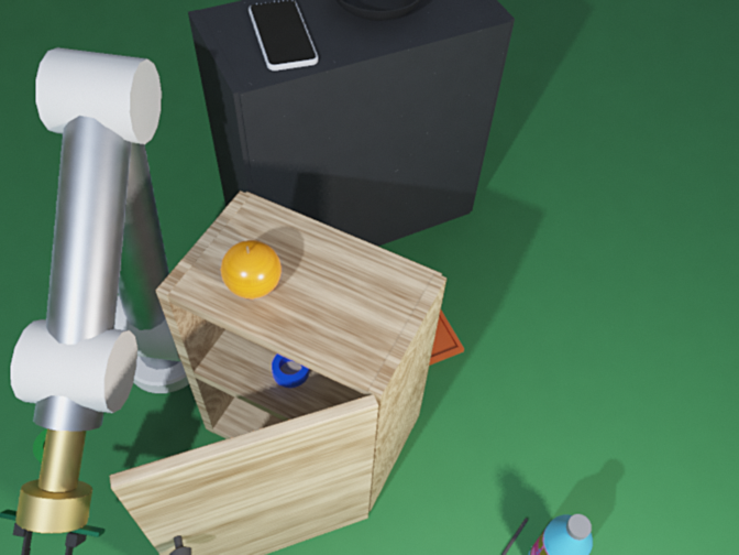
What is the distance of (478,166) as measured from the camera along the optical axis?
1.364 meters

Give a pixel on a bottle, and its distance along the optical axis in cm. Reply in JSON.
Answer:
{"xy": [564, 536], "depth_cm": 94.7}

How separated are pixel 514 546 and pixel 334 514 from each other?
0.925 feet

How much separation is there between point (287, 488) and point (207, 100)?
65.4 cm

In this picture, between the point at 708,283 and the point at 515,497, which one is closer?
the point at 515,497

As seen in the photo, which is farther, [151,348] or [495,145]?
[495,145]

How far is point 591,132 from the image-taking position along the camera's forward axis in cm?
163.2

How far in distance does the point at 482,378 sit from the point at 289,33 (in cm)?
64.6

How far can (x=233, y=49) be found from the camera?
1.043 m

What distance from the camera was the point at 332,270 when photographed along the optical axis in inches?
35.13

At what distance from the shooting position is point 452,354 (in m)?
1.271

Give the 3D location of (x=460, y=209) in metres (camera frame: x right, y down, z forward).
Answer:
(0.183, -0.136, 1.449)

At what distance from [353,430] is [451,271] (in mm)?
622

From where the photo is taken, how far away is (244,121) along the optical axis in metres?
1.028

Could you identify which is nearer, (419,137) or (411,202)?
(419,137)

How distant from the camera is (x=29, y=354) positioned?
84.7 cm

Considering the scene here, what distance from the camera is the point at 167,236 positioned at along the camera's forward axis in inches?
55.72

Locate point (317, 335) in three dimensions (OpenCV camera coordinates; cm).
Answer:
(-6.0, 6.7, 83.7)

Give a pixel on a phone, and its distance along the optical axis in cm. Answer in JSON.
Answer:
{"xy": [283, 35], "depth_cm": 105.2}
